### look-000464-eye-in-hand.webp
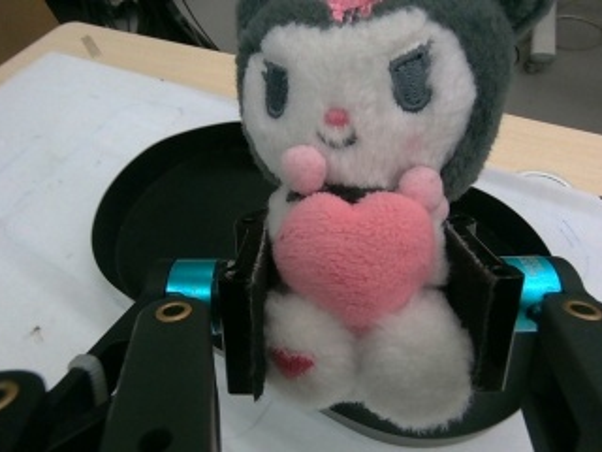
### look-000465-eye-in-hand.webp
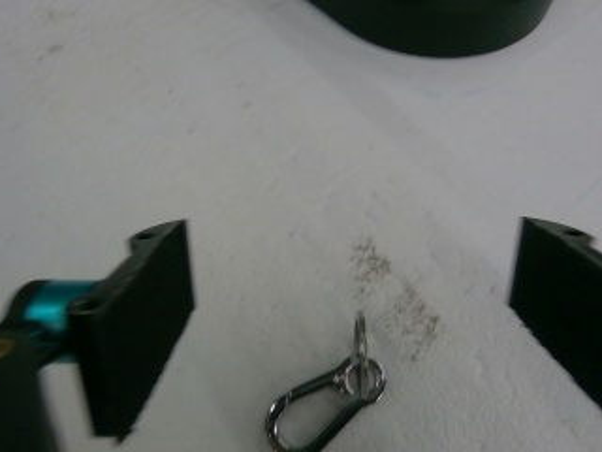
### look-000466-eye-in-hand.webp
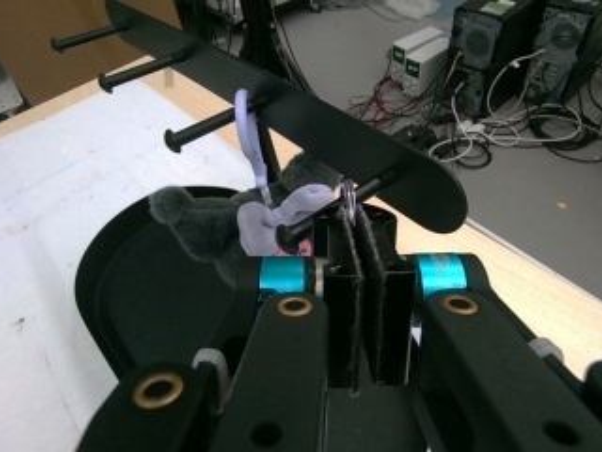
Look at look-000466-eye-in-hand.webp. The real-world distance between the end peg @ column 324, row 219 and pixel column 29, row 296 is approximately 0.340 m.
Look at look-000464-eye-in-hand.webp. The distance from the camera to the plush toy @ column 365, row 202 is 0.082 m.
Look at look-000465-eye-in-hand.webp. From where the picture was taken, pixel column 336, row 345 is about 0.159 m away.
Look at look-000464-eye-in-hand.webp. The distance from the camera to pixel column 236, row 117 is 0.363 m.
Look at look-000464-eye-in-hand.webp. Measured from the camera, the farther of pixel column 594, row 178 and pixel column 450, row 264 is pixel column 594, row 178.
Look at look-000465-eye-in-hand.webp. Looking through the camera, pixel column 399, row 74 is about 0.225 m away.
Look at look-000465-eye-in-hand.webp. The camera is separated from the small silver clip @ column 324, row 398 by 0.151 m.
